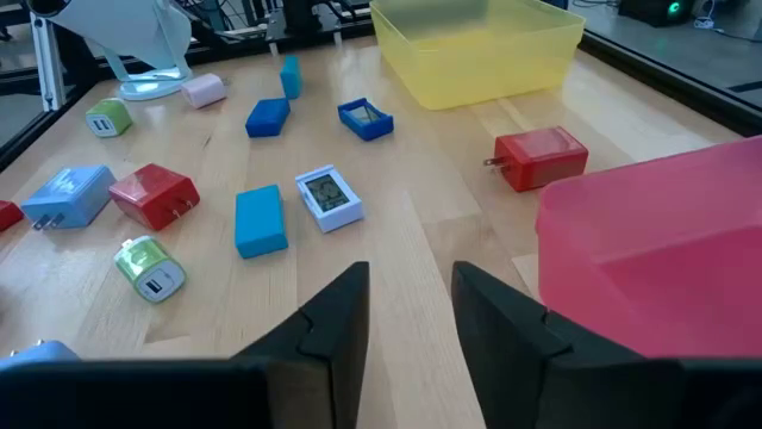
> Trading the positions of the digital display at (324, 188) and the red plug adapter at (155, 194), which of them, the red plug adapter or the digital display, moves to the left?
The digital display.
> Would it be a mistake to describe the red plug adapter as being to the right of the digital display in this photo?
Yes.
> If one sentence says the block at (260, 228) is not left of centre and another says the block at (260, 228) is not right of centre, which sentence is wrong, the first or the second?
The first.
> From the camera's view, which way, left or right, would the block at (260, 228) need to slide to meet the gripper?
Right.
